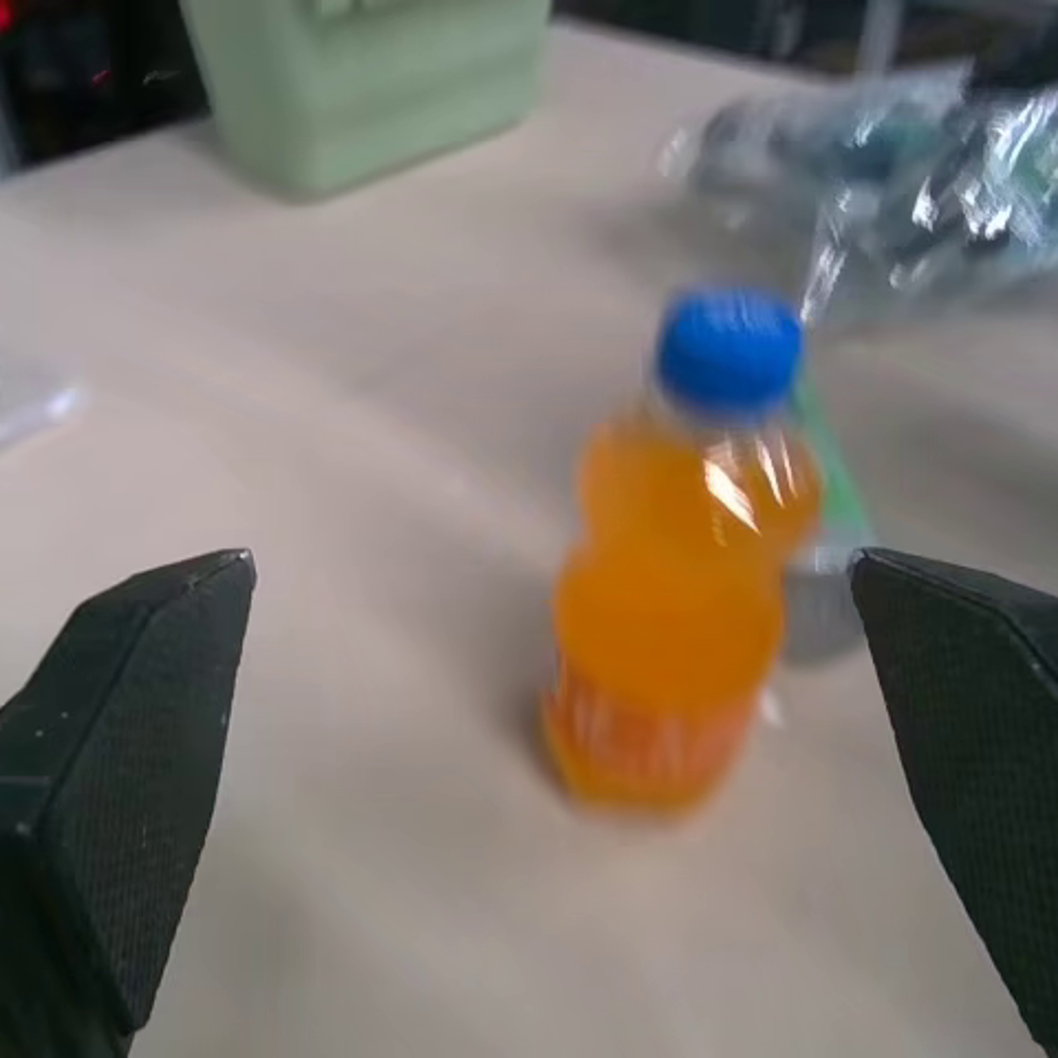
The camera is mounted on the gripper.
true width of the orange-drink bottle: 1.6 inches.
depth reading for the orange-drink bottle: 6.4 inches.
